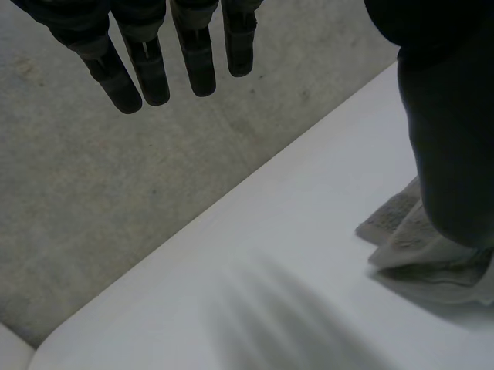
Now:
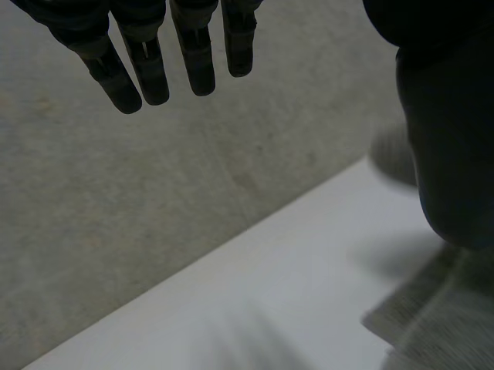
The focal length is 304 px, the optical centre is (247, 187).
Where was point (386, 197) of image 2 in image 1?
[385, 120]
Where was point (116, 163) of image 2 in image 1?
[110, 122]
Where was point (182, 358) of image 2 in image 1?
[209, 288]
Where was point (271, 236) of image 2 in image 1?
[275, 175]
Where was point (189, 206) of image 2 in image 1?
[190, 158]
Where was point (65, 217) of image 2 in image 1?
[68, 182]
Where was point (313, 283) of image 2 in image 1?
[325, 204]
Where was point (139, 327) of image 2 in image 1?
[161, 275]
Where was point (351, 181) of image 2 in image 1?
[348, 113]
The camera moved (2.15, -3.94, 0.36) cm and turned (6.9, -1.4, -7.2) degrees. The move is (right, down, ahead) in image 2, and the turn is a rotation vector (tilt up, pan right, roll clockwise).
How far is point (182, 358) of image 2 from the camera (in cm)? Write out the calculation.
In image 1: (209, 288)
Lens distortion: small
With the camera's turn undone = (209, 288) rotated by (-6.9, 1.4, 7.2) degrees = (200, 325)
Disparity in y = 325 − 358 = -33 px
Pixels from centre = 325 − 187 = 138 px
Depth = (focal length × move down − pixels from centre × move ahead) ÷ disparity = (304 × (-3.94) − 138 × 0.36) ÷ (-33) = (-1197.76 − 49.68) ÷ (-33) = -1247.44 ÷ (-33) = 37.8 cm
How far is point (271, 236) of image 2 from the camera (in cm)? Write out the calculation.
In image 1: (275, 175)
Lens distortion: small
With the camera's turn undone = (275, 175) rotated by (-6.9, 1.4, 7.2) degrees = (282, 216)
Disparity in y = 216 − 236 = -20 px
Pixels from centre = 216 − 187 = 29 px
Depth = (focal length × move down − pixels from centre × move ahead) ÷ disparity = (304 × (-3.94) − 29 × 0.36) ÷ (-20) = (-1197.76 − 10.44) ÷ (-20) = -1208.2 ÷ (-20) = 60.4 cm
